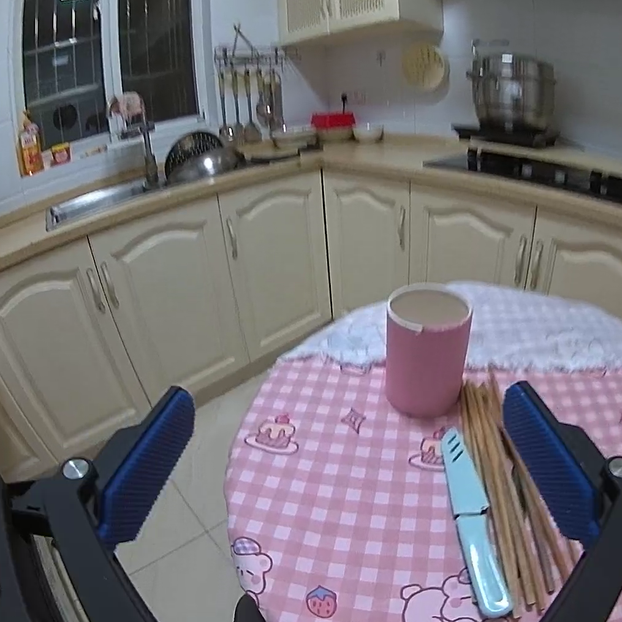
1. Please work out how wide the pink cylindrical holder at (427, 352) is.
approx. 7.8 cm
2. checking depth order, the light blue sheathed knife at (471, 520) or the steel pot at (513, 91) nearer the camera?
the light blue sheathed knife
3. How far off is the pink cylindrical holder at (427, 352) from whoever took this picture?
approx. 32.6 cm
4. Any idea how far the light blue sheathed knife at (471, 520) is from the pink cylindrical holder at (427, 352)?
approx. 15.2 cm
